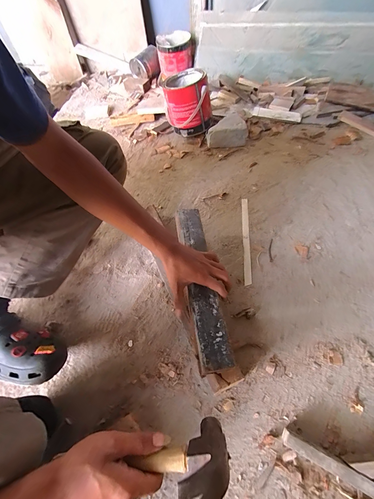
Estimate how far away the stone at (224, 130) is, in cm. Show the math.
Opposite edges: (205, 135), (248, 135)
True size ≈ 15.3 cm
Size in the image = 248 - 205 = 43 px
Focal length ≈ 240 px
Depth = focal length · true size / size in the image = 240 · 15.3 / 43 = 85.4 cm
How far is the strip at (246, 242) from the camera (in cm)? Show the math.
Opposite edges: (244, 198), (248, 286)
True size ≈ 23.5 cm
Size in the image = √((248 - 244)² + (286 - 198)²) = 88 px
Depth = focal length · true size / size in the image = 240 · 23.5 / 88 = 64.1 cm
